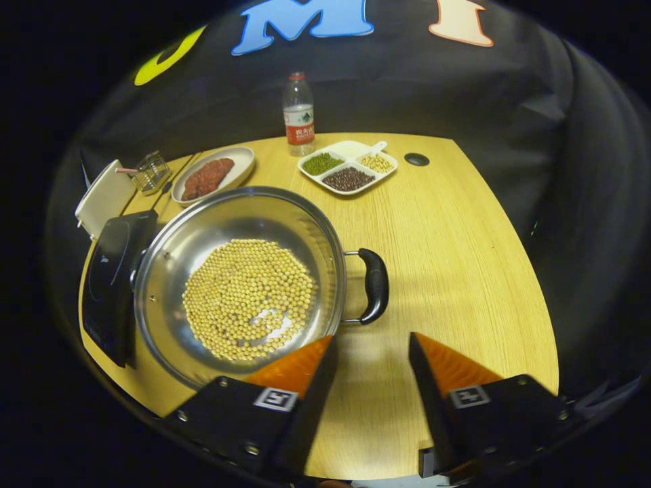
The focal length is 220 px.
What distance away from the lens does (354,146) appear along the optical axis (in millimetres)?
422

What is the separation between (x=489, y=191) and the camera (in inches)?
12.40

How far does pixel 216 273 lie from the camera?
0.855 ft

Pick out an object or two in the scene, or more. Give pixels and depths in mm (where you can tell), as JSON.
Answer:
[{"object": "black induction cooktop", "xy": [112, 282]}, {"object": "steel pot", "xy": [240, 285], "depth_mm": 248}, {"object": "wooden table", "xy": [470, 271], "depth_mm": 228}, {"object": "water bottle", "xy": [298, 112]}]

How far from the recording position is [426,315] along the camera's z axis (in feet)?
0.674

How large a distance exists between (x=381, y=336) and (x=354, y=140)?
48.2 centimetres

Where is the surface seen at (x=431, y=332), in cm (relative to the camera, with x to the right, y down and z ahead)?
(10.8, 10.8, 19.2)

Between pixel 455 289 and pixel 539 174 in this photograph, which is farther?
pixel 539 174

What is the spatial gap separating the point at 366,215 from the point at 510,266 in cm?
23.0

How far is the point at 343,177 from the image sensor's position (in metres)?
0.358

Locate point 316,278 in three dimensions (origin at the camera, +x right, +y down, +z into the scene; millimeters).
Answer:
(-11, 42, 232)

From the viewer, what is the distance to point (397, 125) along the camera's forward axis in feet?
1.516

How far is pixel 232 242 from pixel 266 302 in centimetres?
11.0

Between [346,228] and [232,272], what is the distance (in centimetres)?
16.8

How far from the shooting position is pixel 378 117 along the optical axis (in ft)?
1.480

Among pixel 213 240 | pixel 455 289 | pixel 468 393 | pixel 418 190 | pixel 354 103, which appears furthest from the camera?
pixel 354 103

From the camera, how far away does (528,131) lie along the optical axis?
11.78 inches

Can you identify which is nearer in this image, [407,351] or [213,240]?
[407,351]
